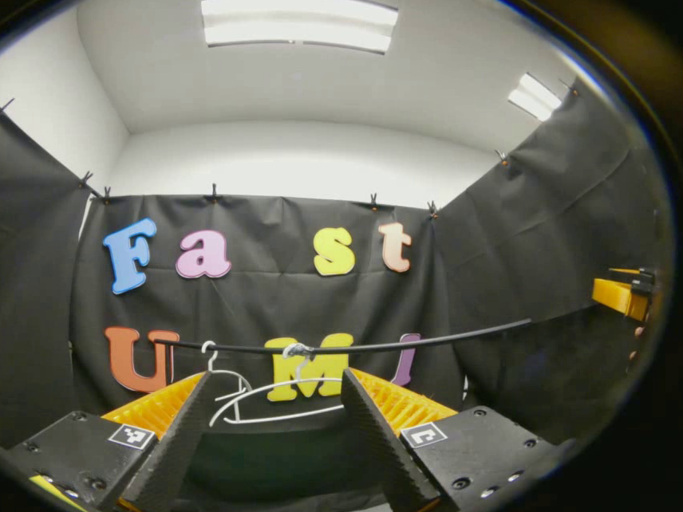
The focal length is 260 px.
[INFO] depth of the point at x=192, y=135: 5.3 ft
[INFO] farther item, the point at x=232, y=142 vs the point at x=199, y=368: the point at x=232, y=142
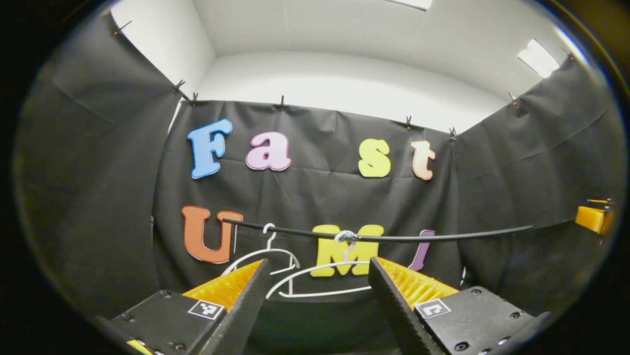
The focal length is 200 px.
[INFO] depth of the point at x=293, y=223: 2.7 ft
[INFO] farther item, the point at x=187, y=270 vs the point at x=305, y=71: the point at x=305, y=71
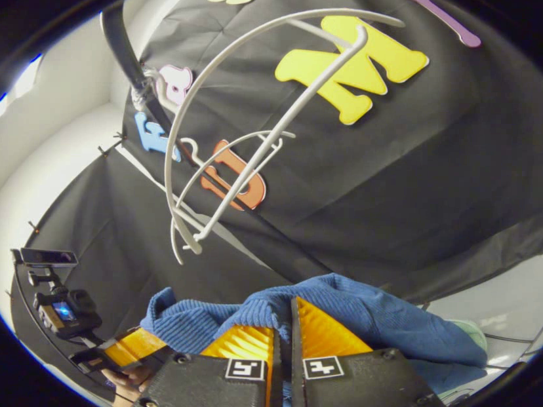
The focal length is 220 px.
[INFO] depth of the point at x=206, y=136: 2.5 ft
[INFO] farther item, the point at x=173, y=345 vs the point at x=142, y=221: the point at x=142, y=221
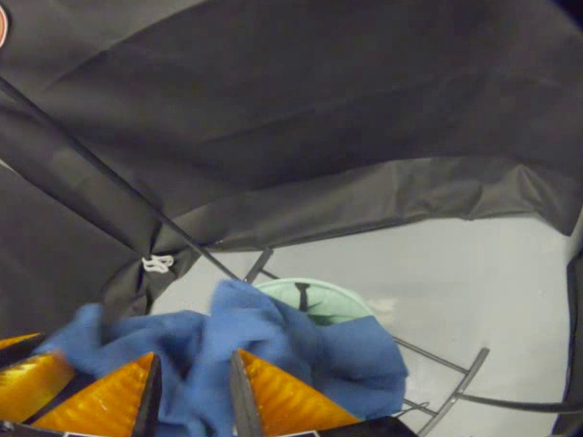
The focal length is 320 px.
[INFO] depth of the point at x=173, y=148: 2.2 ft
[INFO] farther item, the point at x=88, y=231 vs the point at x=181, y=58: the point at x=88, y=231
